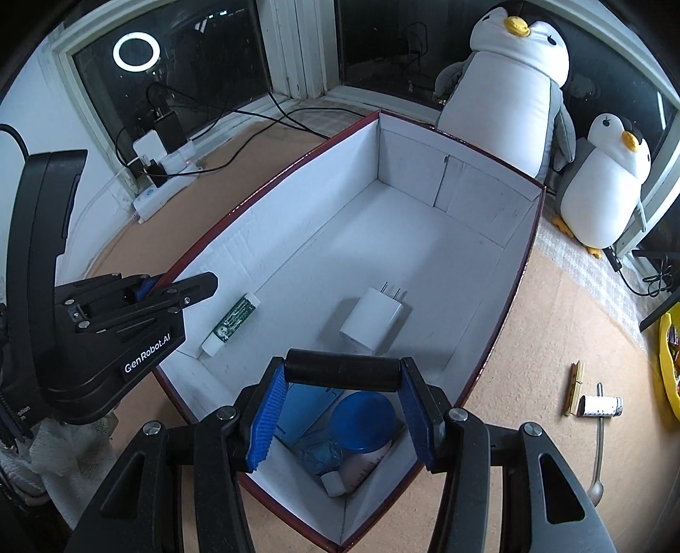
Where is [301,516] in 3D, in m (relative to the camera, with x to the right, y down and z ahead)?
(-0.019, 0.107, 0.093)

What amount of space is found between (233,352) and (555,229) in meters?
0.445

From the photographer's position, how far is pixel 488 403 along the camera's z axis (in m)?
0.194

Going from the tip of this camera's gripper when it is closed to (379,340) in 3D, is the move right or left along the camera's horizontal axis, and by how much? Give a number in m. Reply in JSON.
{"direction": "right", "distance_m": 0.030}

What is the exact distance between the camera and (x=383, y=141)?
0.262 m

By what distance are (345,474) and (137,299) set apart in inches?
7.47

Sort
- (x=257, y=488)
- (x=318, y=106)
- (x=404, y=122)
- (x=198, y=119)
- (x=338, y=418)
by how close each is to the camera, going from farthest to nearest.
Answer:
(x=318, y=106) > (x=198, y=119) > (x=404, y=122) > (x=338, y=418) > (x=257, y=488)

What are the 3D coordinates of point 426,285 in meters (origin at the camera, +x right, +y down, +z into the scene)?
(0.084, -0.010, 0.248)

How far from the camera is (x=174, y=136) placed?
0.303m

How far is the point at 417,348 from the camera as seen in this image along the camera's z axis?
222 mm

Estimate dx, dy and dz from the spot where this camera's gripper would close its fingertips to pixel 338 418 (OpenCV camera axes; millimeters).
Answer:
(-3, 54, 49)

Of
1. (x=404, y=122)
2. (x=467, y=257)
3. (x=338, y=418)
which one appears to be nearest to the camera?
(x=338, y=418)

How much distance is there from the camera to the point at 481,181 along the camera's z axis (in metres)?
0.221

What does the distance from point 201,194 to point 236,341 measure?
0.250 meters

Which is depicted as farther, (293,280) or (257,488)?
(293,280)

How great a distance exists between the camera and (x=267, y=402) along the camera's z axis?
8.7 centimetres

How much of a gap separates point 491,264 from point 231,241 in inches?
10.20

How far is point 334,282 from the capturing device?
25.4 cm

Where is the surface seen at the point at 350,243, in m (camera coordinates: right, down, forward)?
(0.010, -0.055, 0.274)

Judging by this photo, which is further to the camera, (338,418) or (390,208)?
(390,208)

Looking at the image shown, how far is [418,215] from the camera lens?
0.289 m

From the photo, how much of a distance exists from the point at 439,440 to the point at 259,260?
0.684 feet

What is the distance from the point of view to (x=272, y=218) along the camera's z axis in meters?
0.211

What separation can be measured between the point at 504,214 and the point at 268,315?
0.867ft

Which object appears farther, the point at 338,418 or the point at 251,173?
the point at 251,173

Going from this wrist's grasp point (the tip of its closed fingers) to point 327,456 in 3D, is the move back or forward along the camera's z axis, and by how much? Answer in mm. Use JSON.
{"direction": "forward", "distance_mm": 42}

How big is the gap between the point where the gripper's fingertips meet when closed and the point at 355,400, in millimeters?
71
